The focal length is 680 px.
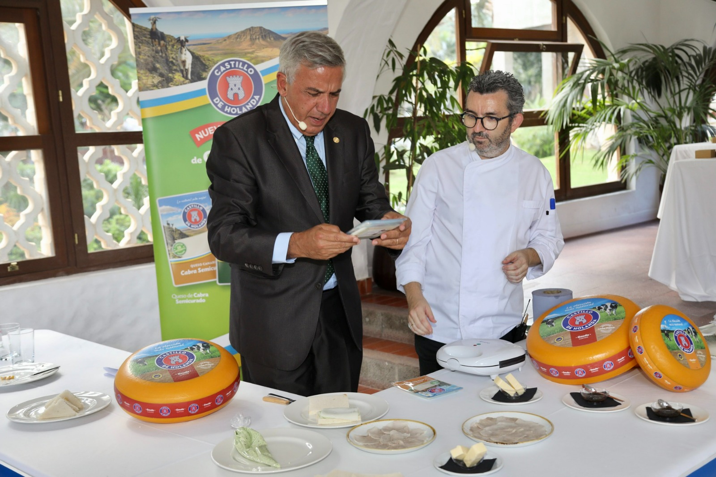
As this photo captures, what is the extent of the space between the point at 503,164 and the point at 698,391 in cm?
91

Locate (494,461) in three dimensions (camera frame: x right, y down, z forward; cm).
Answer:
(25, 42, 127)

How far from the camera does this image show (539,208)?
2.31m

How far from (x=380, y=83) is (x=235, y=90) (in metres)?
2.75

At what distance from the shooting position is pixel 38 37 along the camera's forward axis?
4.10m

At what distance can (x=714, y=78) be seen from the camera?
8836 mm

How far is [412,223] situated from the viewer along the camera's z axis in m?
2.31

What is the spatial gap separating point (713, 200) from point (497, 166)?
3.51 meters

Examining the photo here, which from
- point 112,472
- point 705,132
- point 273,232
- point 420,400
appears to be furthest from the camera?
point 705,132

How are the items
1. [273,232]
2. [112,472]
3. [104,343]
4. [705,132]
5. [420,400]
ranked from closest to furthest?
[112,472], [420,400], [273,232], [104,343], [705,132]

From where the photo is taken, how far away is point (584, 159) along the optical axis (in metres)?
8.73

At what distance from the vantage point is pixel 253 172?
2.08 m

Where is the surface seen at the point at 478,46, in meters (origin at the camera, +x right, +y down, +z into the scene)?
(1.28, -2.04, 7.26)

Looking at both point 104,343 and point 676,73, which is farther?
point 676,73

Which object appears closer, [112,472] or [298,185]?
[112,472]

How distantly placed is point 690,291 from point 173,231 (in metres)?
3.81

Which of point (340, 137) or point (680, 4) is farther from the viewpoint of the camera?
point (680, 4)

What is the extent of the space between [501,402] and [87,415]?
1.02 metres

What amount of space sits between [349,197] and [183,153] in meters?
1.44

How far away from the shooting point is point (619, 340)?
1.73 meters

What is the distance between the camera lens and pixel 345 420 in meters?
1.51

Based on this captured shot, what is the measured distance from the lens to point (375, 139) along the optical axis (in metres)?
5.82

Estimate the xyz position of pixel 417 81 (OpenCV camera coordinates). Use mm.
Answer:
(453, -1193, 5184)
